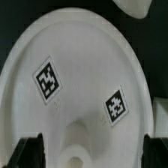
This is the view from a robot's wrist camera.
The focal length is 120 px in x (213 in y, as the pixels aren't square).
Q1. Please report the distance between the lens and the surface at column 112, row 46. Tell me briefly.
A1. 13.2 cm from the camera.

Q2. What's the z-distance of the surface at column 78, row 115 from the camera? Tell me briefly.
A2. Around 14.7 cm.

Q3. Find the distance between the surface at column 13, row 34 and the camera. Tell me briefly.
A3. About 13.5 cm.

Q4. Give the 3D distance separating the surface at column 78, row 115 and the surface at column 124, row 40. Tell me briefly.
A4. Around 7.3 cm.

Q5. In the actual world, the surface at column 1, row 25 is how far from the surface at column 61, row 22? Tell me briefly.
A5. Just about 7.0 cm.

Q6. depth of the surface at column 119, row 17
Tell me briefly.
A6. 13.7 cm, roughly.

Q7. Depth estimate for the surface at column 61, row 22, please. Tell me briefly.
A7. Close to 12.4 cm.

